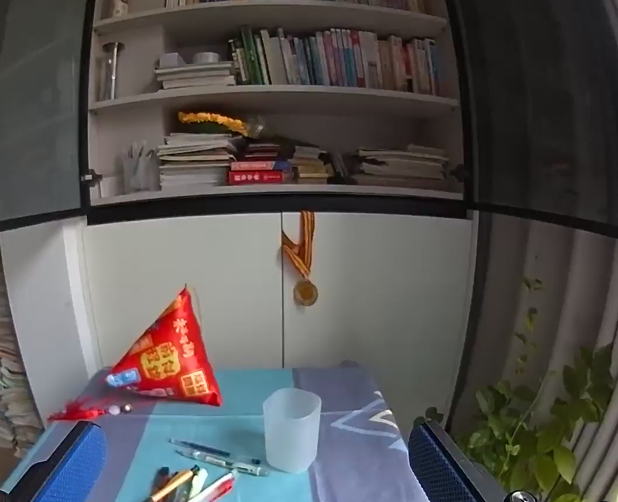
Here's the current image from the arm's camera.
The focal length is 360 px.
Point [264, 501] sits 35.5 cm from the camera.
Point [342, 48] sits 96.4 cm from the camera.
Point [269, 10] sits 85.1 cm from the camera.
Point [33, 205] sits 71.3 cm from the camera.
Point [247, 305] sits 89.0 cm from the camera.
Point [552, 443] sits 51.8 cm from the camera.
